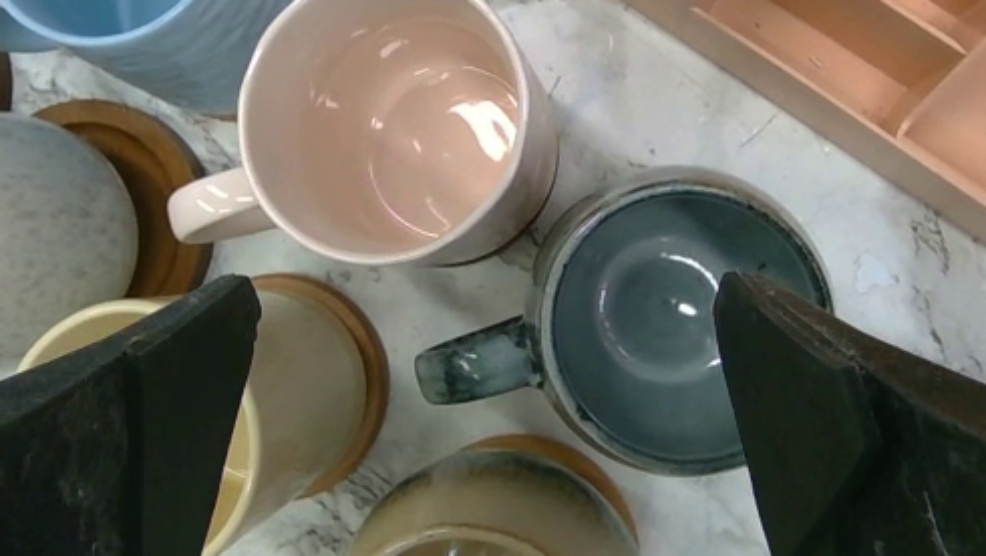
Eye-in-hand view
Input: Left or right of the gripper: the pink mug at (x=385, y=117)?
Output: left
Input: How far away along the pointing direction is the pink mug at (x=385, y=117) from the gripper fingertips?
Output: 14.3 cm more.
